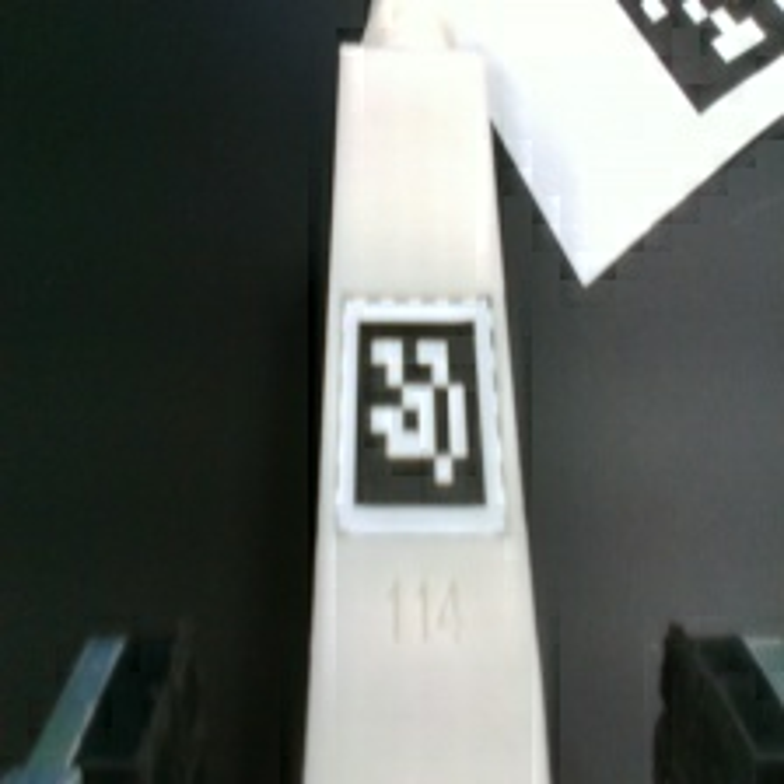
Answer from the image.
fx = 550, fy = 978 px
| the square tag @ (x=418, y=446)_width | 2.4 cm |
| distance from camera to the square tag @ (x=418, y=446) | 8.6 cm |
